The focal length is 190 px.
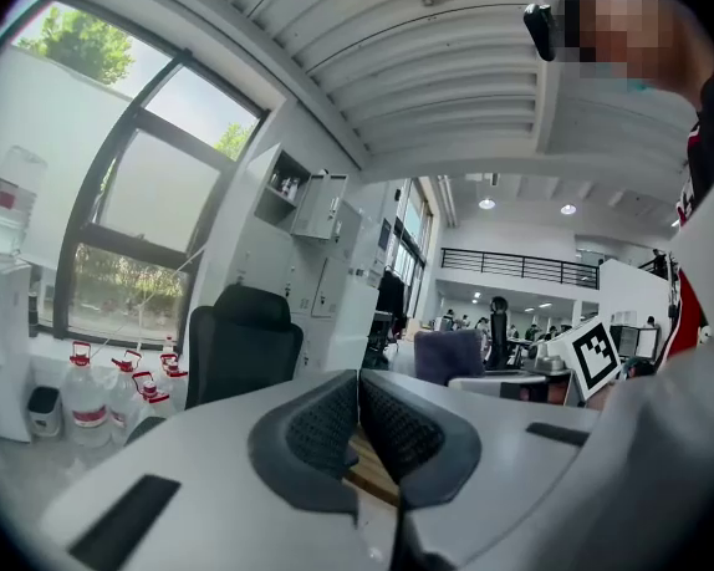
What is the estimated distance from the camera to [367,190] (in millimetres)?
2463

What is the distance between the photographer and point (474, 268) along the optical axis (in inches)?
241.07

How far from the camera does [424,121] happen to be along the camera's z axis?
57.92 inches

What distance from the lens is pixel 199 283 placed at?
1.096 metres

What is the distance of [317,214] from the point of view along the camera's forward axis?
1055 mm

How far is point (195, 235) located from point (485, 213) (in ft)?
25.504

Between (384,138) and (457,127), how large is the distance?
32.33 inches

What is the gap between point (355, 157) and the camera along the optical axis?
201.1cm

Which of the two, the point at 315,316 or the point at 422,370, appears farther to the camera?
the point at 315,316

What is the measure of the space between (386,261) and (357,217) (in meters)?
1.745

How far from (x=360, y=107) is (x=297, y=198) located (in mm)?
1373

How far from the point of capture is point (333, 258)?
4.686 ft

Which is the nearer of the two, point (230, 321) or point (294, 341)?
point (230, 321)

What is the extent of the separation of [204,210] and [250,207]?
0.821 metres

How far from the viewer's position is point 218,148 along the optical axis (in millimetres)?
1158

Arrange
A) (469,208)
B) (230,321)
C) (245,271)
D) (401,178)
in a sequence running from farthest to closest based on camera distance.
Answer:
(469,208) > (401,178) > (245,271) > (230,321)

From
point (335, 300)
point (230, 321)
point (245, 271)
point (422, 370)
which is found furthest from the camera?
point (335, 300)

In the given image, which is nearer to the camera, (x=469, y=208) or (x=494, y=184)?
(x=494, y=184)

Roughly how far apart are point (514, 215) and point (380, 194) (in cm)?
574.6

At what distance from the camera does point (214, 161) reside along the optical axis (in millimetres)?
1129

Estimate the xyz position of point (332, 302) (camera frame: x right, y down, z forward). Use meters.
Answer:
(-0.193, 0.139, 1.492)

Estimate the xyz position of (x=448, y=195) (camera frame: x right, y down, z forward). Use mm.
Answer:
(2993, -2928, 5436)

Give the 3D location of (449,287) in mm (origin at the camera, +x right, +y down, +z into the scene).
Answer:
(3173, 99, 6067)
